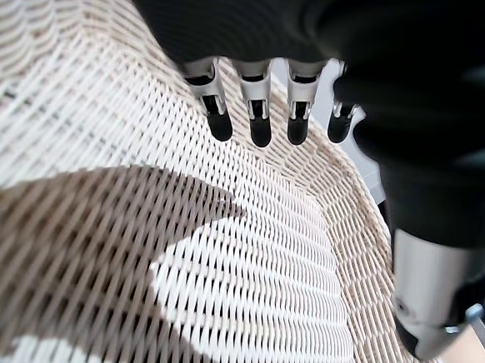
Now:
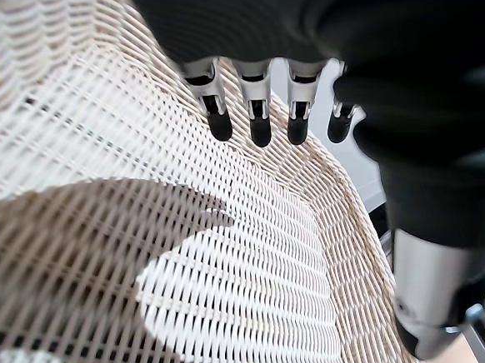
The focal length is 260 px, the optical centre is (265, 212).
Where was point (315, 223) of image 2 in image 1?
[322, 219]
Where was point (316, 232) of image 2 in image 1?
[324, 228]
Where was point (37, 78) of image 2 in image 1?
[18, 69]
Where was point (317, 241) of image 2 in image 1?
[326, 238]
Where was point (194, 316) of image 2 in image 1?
[201, 327]
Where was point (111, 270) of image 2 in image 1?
[108, 281]
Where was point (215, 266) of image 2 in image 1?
[222, 269]
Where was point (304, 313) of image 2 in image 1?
[315, 314]
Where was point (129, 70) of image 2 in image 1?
[122, 59]
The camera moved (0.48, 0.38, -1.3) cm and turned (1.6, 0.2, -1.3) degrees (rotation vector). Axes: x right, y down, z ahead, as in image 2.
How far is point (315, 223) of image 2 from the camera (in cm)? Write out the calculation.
Same point in image 1: (322, 219)
Lens distortion: small
Without the rotation = (322, 219) rotated by (-1.6, -0.2, 1.3) degrees = (321, 228)
Disparity in x = 321 - 315 = 6 px, too small to triangulate
Depth: about 32.1 cm
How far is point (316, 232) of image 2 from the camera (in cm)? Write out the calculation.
Same point in image 1: (324, 228)
Lens distortion: small
Without the rotation = (324, 228) rotated by (-1.6, -0.2, 1.3) degrees = (323, 237)
Disparity in x = 323 - 316 = 7 px, too small to triangulate
Depth: about 31.1 cm
